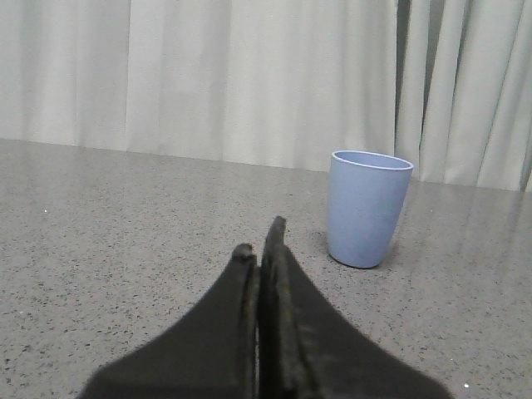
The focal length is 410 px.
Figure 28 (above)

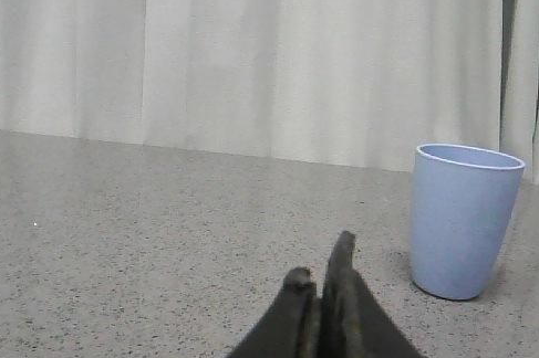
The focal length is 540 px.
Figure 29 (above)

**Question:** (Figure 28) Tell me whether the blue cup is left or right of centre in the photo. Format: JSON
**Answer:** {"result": "right"}

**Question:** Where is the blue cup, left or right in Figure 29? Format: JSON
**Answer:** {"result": "right"}

